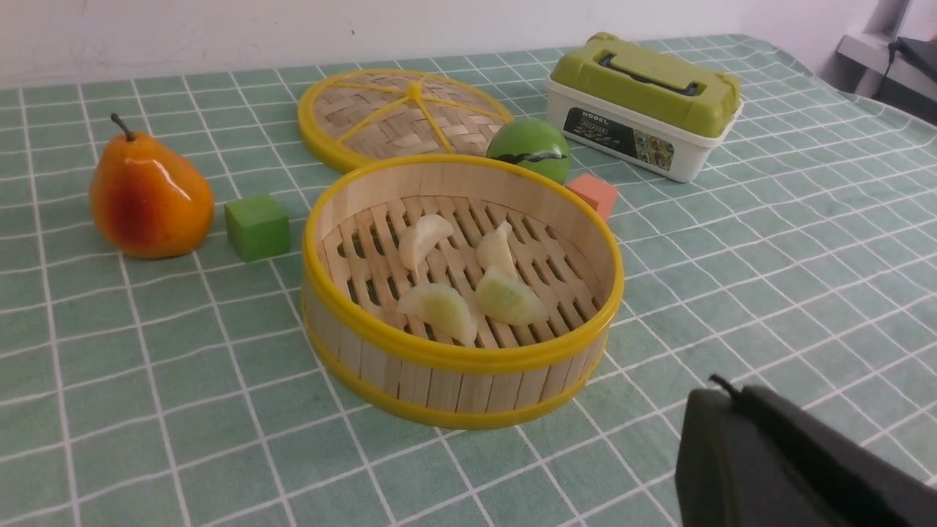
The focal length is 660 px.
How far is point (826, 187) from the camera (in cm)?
79.1
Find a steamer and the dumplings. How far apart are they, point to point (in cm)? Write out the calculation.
Steamer: pixel (461, 351), depth ≈ 37.5 cm
Dumplings: pixel (440, 307), depth ≈ 42.7 cm
Difference across the image ≈ 2.7 cm
Depth difference = 42.7 - 37.5 = 5.2 cm
Distance = √(difference across the image² + depth difference²) = √(2.7² + 5.2²) = 5.9 cm
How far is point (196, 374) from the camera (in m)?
0.418
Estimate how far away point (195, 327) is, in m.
0.448
